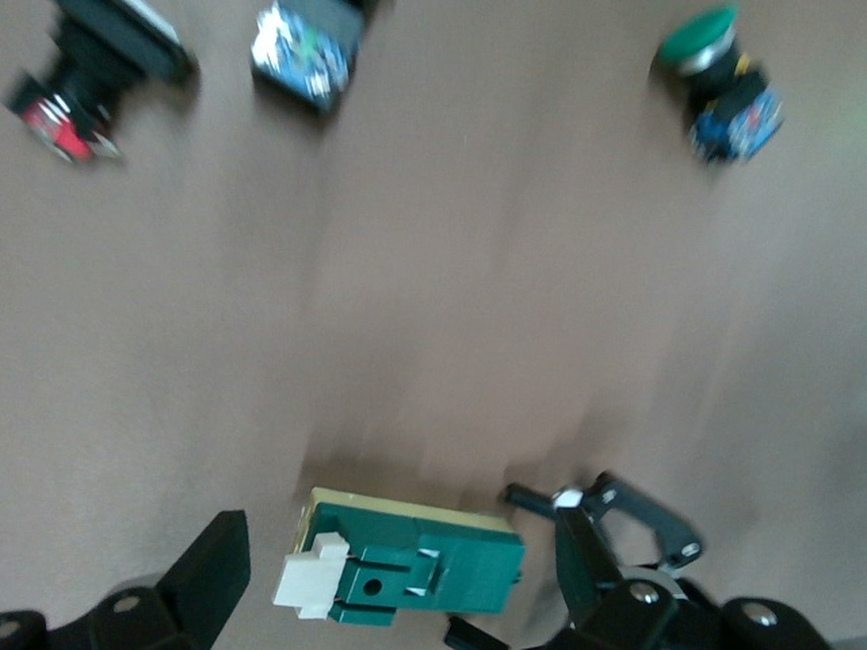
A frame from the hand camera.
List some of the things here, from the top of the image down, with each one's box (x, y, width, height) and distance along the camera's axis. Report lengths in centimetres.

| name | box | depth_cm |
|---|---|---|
| blue black electronic component | [251, 0, 124, 114] | 20.5 |
| green push button | [660, 4, 78, 61] | 26.7 |

